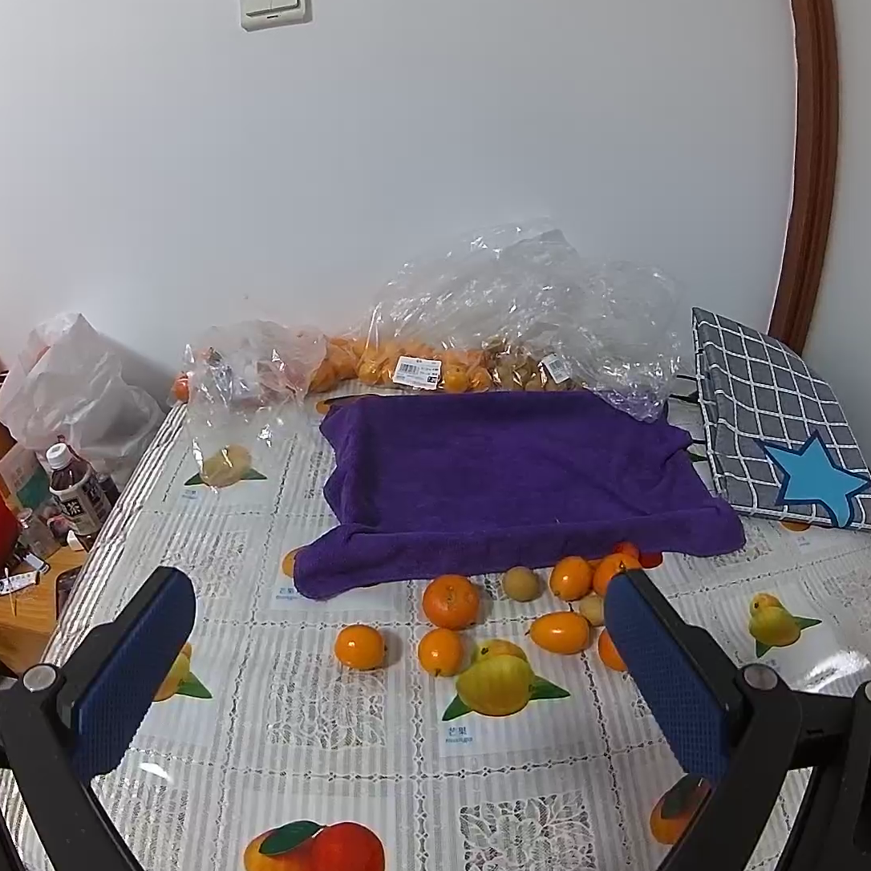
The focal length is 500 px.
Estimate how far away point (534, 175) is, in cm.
57.9
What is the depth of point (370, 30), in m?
0.466
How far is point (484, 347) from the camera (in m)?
0.627
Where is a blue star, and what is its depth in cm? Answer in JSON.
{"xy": [811, 477], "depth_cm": 40.9}
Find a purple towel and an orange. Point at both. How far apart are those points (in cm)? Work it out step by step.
Purple towel: at (477, 481), depth ≈ 47.0 cm
Orange: at (450, 601), depth ≈ 33.1 cm
Difference across the image ≈ 8.1 cm
Depth difference = 47.0 − 33.1 = 13.9 cm
Straight-line distance = √(difference across the image² + depth difference²) = √(8.1² + 13.9²) = 16.1 cm
